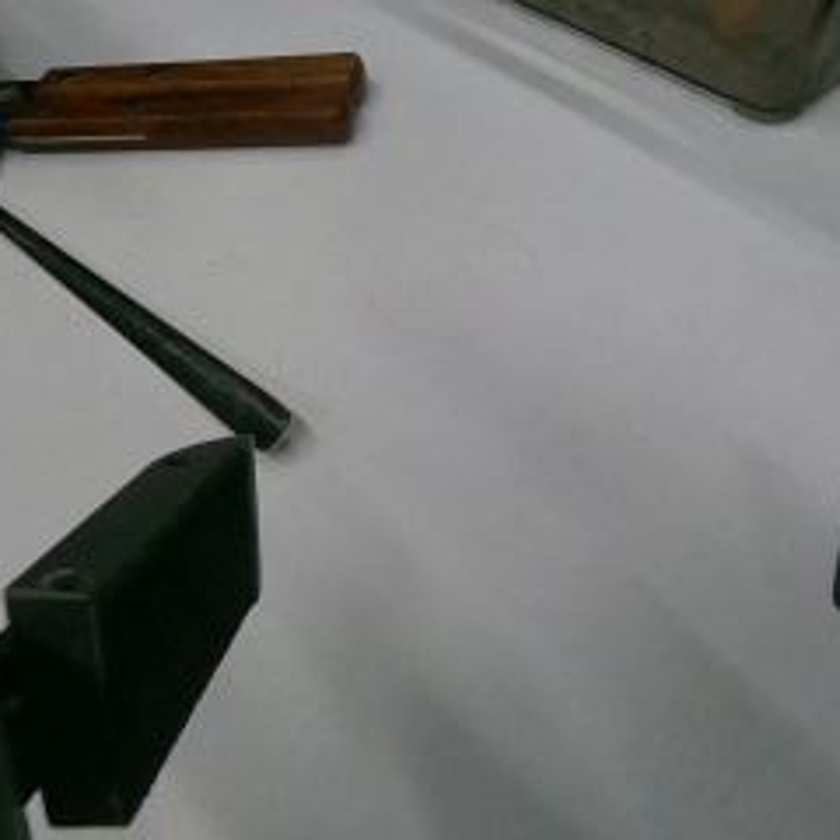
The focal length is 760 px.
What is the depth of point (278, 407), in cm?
15.3
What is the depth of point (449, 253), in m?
0.180
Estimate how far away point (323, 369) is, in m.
0.162
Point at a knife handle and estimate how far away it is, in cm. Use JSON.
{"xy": [239, 99], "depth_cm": 20.9}
